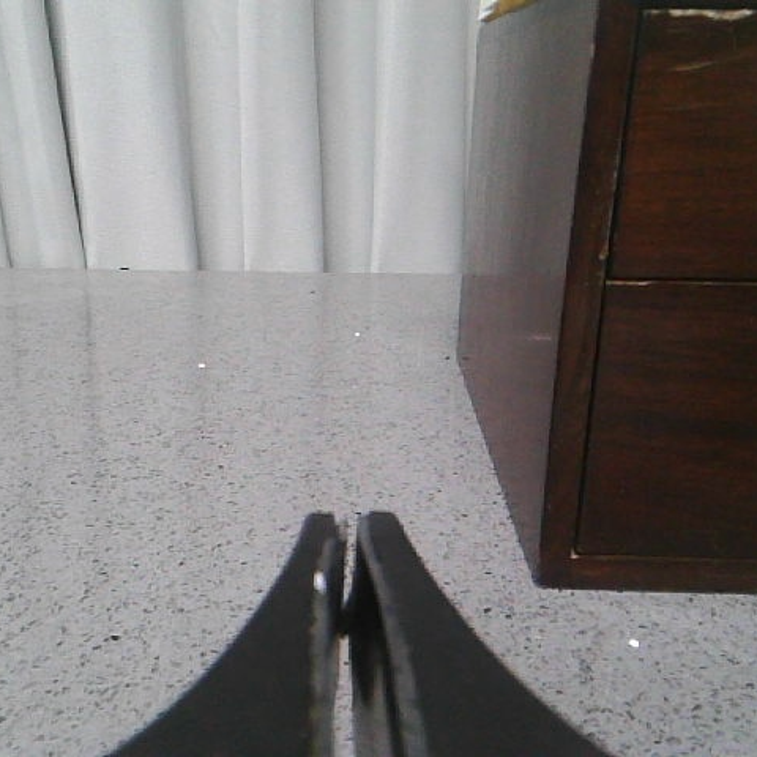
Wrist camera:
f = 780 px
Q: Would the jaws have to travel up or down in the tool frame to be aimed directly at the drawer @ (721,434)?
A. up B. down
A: B
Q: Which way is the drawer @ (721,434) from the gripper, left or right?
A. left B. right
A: B
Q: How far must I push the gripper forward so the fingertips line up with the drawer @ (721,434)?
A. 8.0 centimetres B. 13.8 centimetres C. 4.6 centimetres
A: B
